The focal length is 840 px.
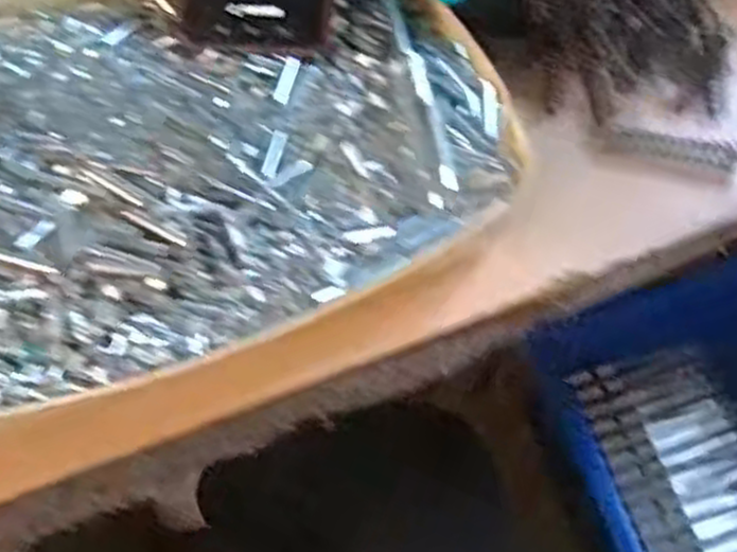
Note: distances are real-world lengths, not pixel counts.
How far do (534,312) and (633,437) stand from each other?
0.258 metres

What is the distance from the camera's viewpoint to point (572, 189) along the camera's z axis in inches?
16.46

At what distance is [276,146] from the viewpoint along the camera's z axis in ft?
1.256

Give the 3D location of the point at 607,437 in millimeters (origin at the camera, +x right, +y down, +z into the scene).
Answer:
(172, 114, 618)

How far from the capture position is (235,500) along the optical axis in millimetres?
848

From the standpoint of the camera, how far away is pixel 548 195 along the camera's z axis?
0.414 metres

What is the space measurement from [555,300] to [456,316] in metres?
0.052

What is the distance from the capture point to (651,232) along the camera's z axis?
1.353 ft

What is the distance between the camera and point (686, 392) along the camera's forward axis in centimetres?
64.3

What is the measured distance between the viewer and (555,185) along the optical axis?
417 mm

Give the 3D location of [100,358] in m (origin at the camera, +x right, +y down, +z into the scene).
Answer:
(-0.098, 0.029, 0.316)

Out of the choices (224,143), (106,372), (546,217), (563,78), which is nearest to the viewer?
(106,372)

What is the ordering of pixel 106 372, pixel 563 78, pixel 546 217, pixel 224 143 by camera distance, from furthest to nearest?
pixel 563 78 > pixel 546 217 > pixel 224 143 > pixel 106 372

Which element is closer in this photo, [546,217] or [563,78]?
[546,217]

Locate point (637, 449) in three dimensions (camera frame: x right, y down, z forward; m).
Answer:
(0.191, 0.121, 0.608)

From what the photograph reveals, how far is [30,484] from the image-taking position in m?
0.343

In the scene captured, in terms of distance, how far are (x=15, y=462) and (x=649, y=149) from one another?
33.7 cm

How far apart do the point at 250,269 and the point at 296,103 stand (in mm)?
94

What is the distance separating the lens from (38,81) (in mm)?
394

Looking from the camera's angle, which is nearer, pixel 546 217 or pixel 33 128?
pixel 33 128

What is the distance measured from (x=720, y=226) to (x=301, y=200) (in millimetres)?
211

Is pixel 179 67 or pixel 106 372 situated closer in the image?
pixel 106 372

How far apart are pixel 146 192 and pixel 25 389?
0.087m
